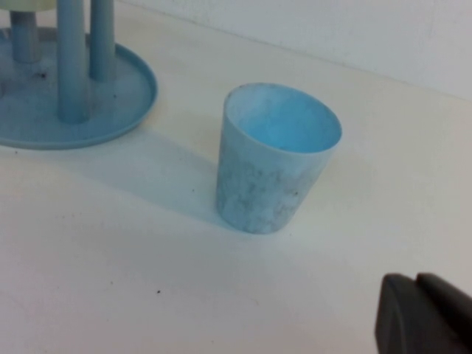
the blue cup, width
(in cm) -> around 7.1 cm
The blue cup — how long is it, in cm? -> around 10.7 cm
